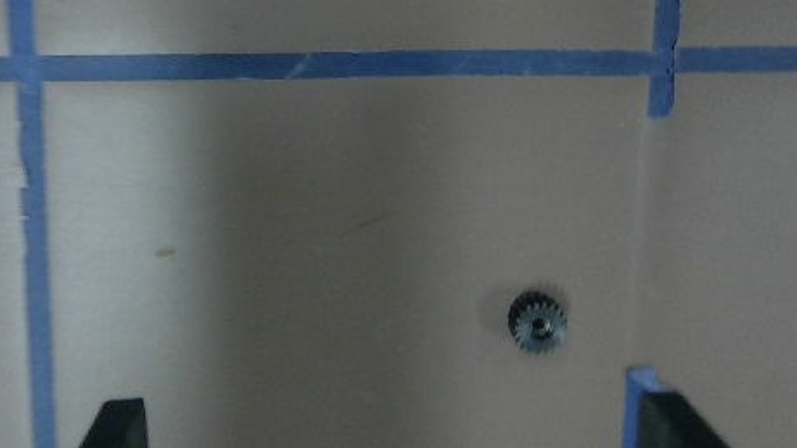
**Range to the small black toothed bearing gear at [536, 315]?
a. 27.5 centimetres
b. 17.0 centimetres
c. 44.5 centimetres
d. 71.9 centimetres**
a.

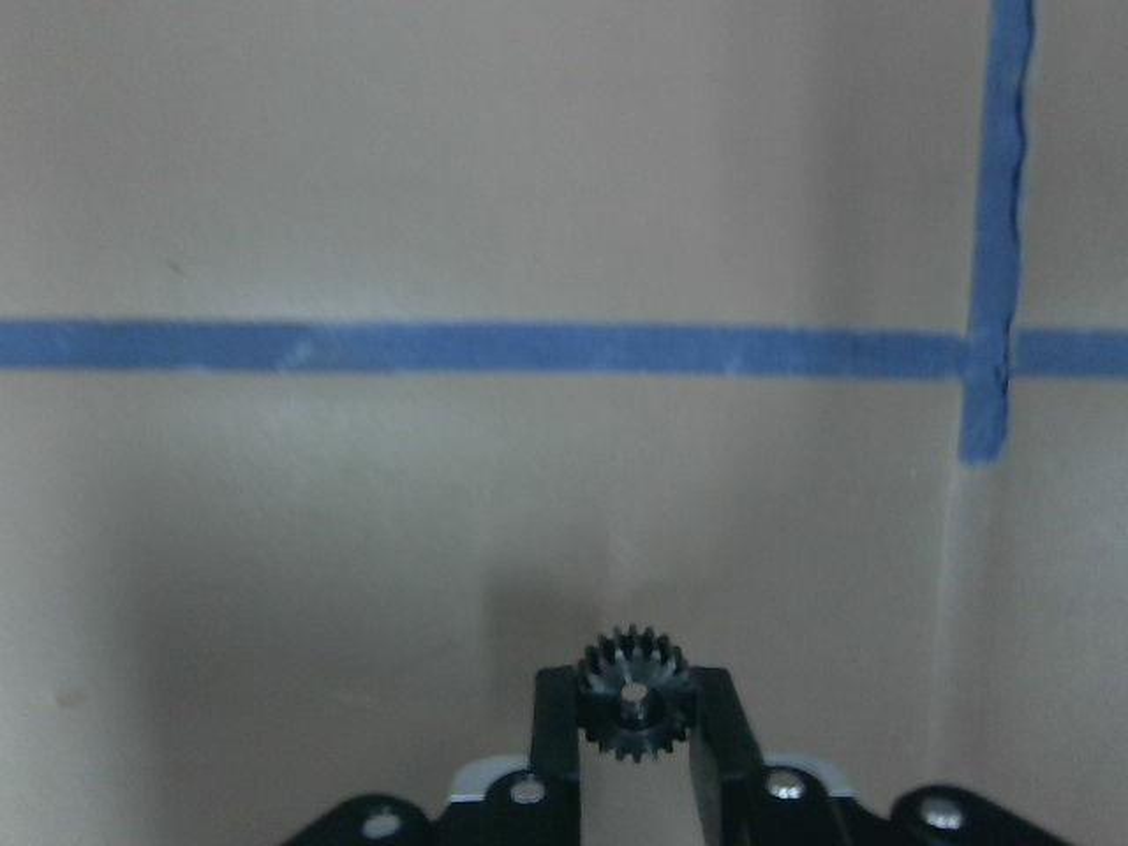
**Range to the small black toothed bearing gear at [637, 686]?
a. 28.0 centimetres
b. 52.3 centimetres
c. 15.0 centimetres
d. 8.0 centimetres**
c.

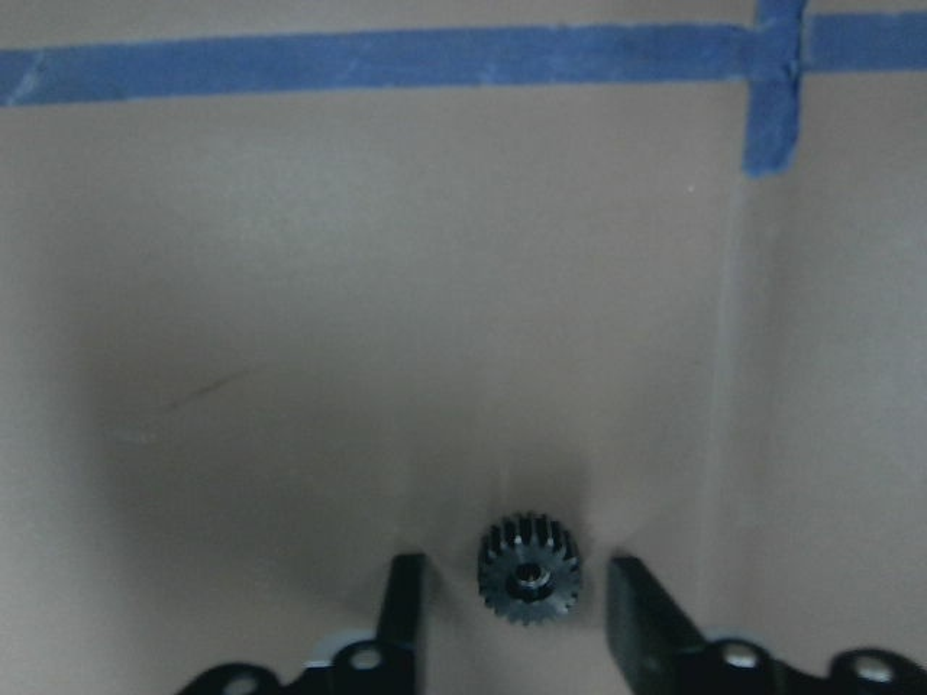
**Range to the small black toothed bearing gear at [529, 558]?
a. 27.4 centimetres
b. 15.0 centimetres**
b.

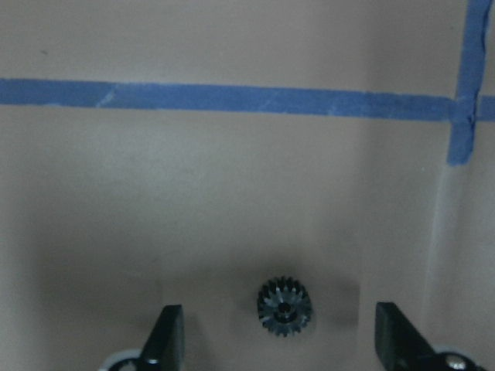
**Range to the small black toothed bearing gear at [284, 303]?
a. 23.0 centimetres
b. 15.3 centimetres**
b.

